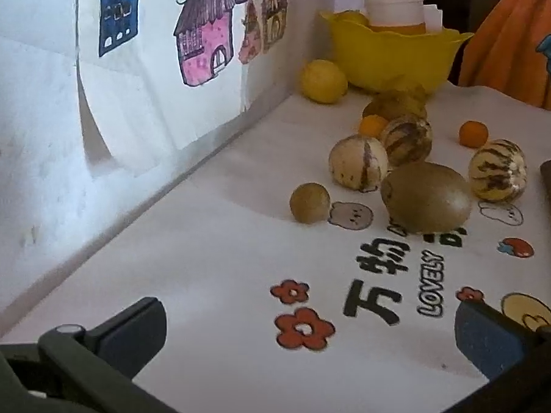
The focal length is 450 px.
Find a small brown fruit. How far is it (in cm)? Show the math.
Location: (309, 202)
Edges: (306, 183), (314, 223)
Size in the image = √((314 − 306)² + (223 − 183)²) = 41 px
Physical size ≈ 2.9 cm
Depth = focal length × physical size ÷ size in the image = 450 × 2.9 ÷ 41 = 31.8 cm
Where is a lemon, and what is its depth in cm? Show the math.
Location: (324, 80)
Edges: (299, 77), (348, 86)
Size in the image = √((348 − 299)² + (86 − 77)²) = 50 px
Physical size ≈ 6.3 cm
Depth = focal length × physical size ÷ size in the image = 450 × 6.3 ÷ 50 = 56.7 cm
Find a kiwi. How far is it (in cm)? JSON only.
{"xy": [424, 194], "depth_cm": 29.9}
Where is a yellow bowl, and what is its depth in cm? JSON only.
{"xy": [392, 55], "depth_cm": 55.9}
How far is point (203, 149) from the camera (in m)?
0.385
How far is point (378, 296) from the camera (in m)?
0.256
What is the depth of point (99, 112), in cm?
23.3
